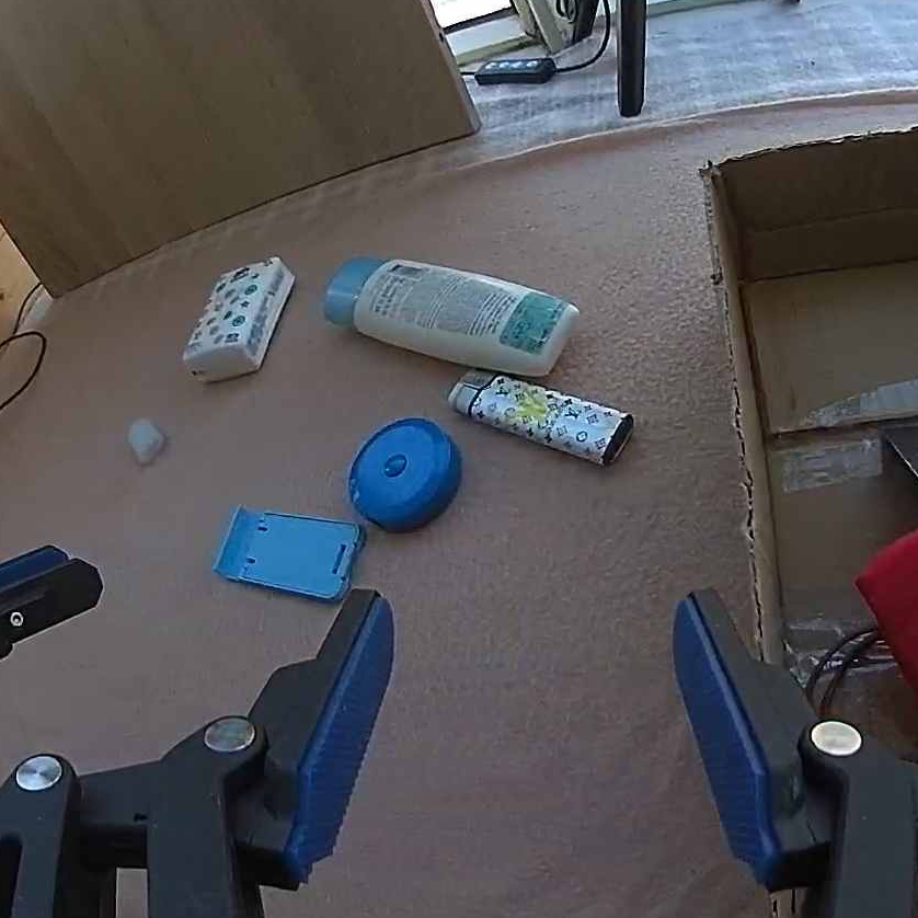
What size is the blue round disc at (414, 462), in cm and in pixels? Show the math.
Real size ≈ 4.8 cm
Edges: (371, 520), (441, 427)
Size in pixels = √((441 - 371)² + (520 - 427)²) = 116 px
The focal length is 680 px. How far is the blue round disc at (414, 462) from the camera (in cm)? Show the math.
Distance = focal length · real size / size in pixels = 680 · 4.8 / 116 = 28.1 cm
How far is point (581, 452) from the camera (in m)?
0.258
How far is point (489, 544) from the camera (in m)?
0.258
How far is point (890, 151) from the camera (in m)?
0.218
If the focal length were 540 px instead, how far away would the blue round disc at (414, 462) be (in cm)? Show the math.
Distance = focal length · real size / size in pixels = 540 · 4.8 / 116 = 22.3 cm
